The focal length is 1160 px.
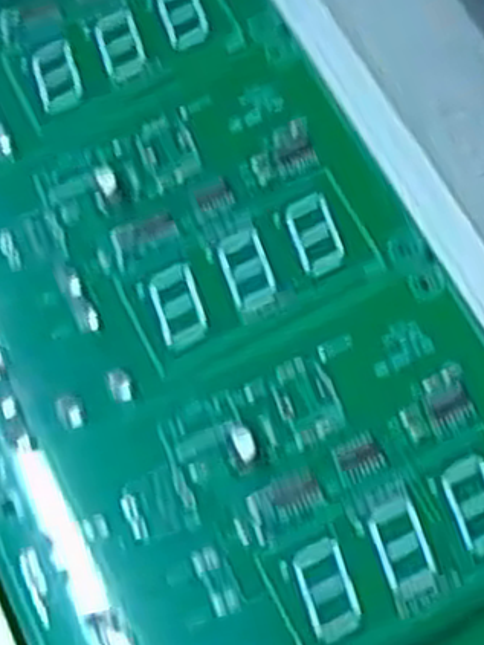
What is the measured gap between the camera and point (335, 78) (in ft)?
0.987

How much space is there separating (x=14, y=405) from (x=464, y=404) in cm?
10.9

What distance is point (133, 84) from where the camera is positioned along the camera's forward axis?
1.027 ft

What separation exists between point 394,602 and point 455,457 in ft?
0.116

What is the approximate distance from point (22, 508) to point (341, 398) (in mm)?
79

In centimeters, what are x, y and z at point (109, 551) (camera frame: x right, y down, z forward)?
(-3.0, 5.2, 27.2)

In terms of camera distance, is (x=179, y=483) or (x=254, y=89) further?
(x=254, y=89)

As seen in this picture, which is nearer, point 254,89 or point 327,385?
point 327,385

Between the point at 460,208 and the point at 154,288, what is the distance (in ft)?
0.256

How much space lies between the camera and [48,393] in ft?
0.943

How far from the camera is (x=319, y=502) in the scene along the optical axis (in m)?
0.270

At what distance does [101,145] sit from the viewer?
1.011ft

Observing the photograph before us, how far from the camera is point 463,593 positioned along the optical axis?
0.259 m

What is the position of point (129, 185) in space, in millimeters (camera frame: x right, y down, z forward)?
(-29, -36, 304)

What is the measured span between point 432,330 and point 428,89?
6.1 centimetres

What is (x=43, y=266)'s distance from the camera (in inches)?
11.80

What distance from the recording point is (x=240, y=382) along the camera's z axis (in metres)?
0.282

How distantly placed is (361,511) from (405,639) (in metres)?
0.029

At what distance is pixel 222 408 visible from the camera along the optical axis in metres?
0.280

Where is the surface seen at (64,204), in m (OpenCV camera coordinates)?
(-0.046, -0.031, 0.303)
